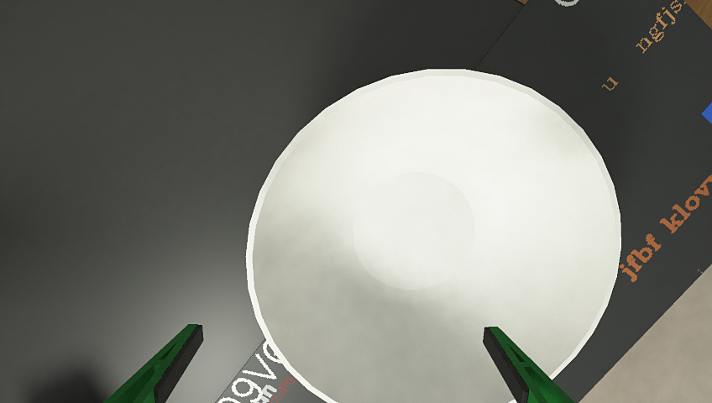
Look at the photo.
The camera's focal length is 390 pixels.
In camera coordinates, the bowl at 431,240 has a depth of 25 cm.
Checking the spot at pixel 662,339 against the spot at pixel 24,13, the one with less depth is the spot at pixel 24,13.
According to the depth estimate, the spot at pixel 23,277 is 25 cm from the camera.
